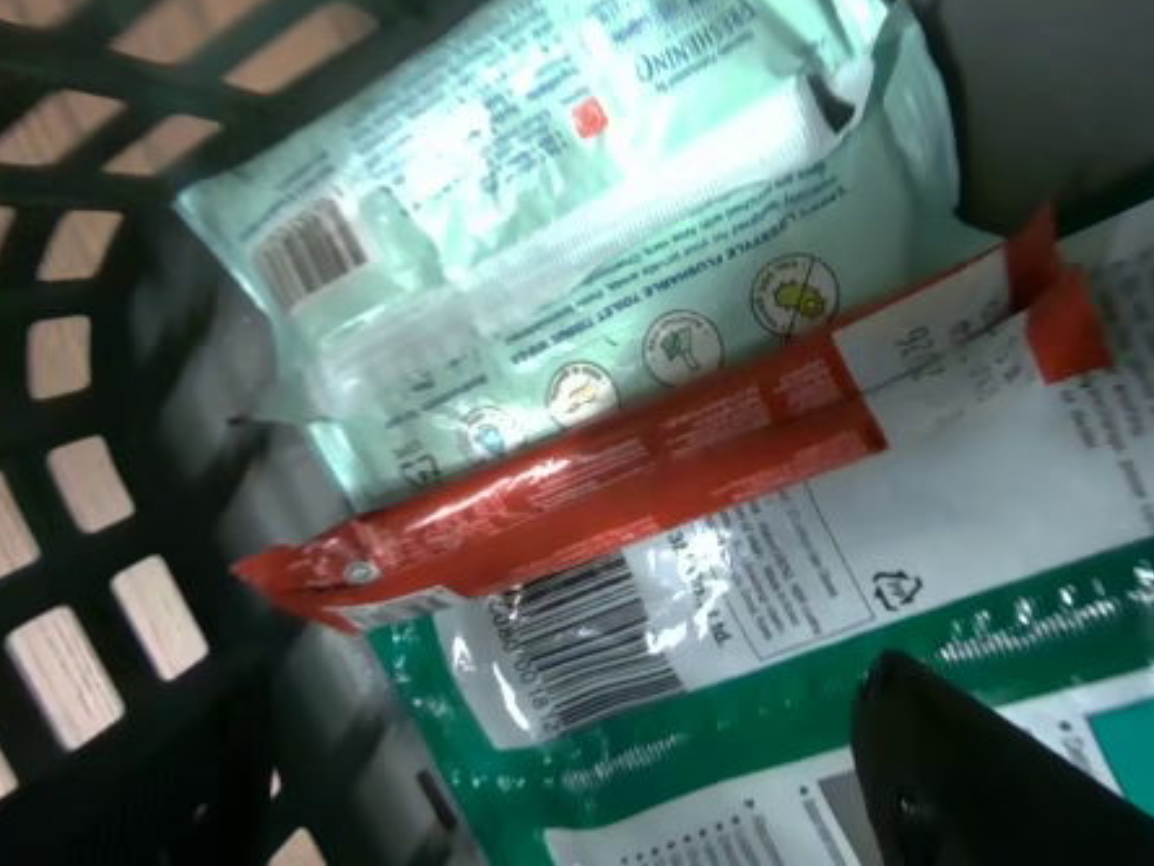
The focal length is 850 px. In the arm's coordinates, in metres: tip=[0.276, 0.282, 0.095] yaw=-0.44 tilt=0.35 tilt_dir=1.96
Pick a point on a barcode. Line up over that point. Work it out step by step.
Barcode: at (310, 253)
Spot straight below the gripper: (630, 535)
Offset right in the image ≈ -0.059 m
Offset up in the image ≈ 0.046 m
Image right, in the arm's axes = (cos(yaw), sin(yaw)) = (cos(-0.44), sin(-0.44)) = (0.905, -0.426)
Image up, in the arm's axes = (-sin(yaw), cos(yaw)) = (0.426, 0.905)
Move = offset right × image right + offset up × image up = -0.059 × (0.905, -0.426) + 0.046 × (0.426, 0.905) = (-0.034, 0.067) m
Goal = tip + move = (0.276, 0.282) + (-0.034, 0.067) = (0.242, 0.349) m
Length of the move = √((-0.034)² + 0.067²) = 0.075 m
Lined up before the move (within 0.02 m)? 0.075 ≥ 0.02, so no
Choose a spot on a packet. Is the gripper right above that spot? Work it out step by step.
Packet: at (474, 250)
Spot straight below the gripper: (630, 535)
Offset right in the image ≈ -0.028 m
Offset up in the image ≈ 0.046 m
Image right, in the arm's axes = (cos(yaw), sin(yaw)) = (cos(-0.44), sin(-0.44)) = (0.905, -0.426)
Image up, in the arm's axes = (-sin(yaw), cos(yaw)) = (0.426, 0.905)
Move = offset right × image right + offset up × image up = -0.028 × (0.905, -0.426) + 0.046 × (0.426, 0.905) = (-0.006, 0.054) m
Goal = tip + move = (0.276, 0.282) + (-0.006, 0.054) = (0.270, 0.336) m
Length of the move = √((-0.006)² + 0.054²) = 0.054 m
Lined up (within 0.02 m)? 0.054 ≥ 0.02, so no
